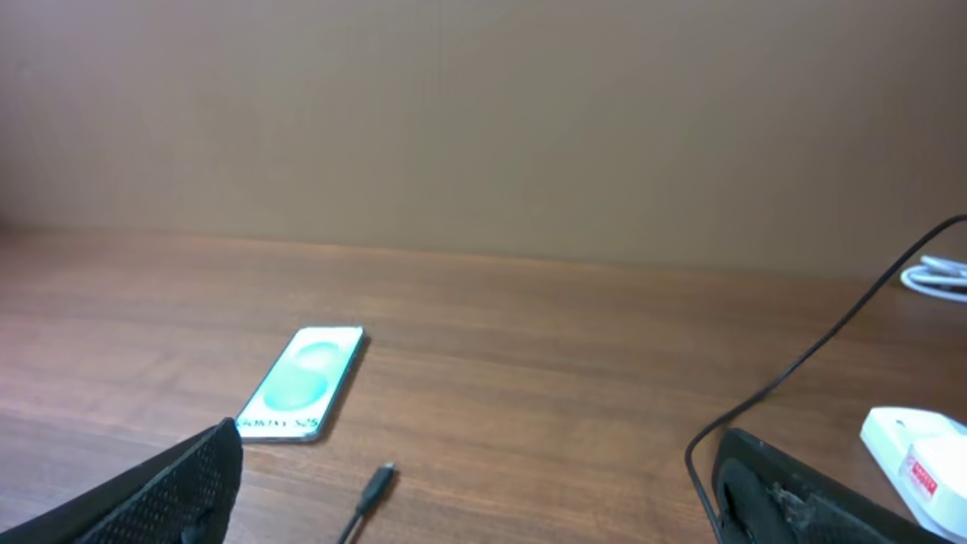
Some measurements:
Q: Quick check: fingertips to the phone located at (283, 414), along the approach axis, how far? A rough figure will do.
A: 9 in in the pointing direction.
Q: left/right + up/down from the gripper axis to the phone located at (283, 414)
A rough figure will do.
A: You'd move 6 in to the left and 7 in down.
